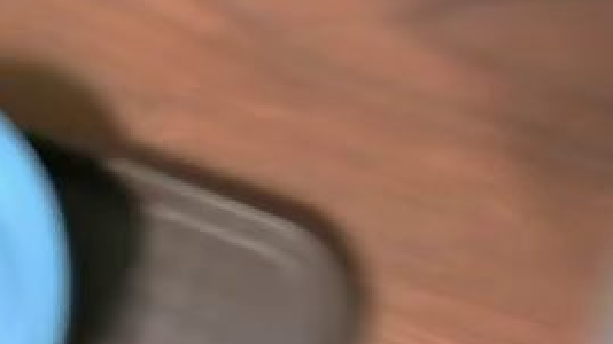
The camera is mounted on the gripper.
does the camera sit more than 200 mm from the spot at column 237, row 120
Answer:
Yes
For this image, determine the depth of the spot at column 67, row 5. (in millimetres) Number only.
Answer:
368
what's the real distance the spot at column 398, row 303 to the spot at column 132, row 207
(in millimetres) Number only.
Answer:
125
How much distance separates the camera from the spot at column 382, row 170? (in millimetres) Number only.
Answer:
332
Is it more than 400 mm from the camera to the spot at column 210, row 280?
Answer:
No
Report the depth value at the spot at column 398, row 303. (in millimetres) Number only.
Answer:
317
Not the pixel distance, the real one: how far is the spot at column 288, row 207 from the spot at column 210, row 280? (in millimetres) Number only.
Answer:
47
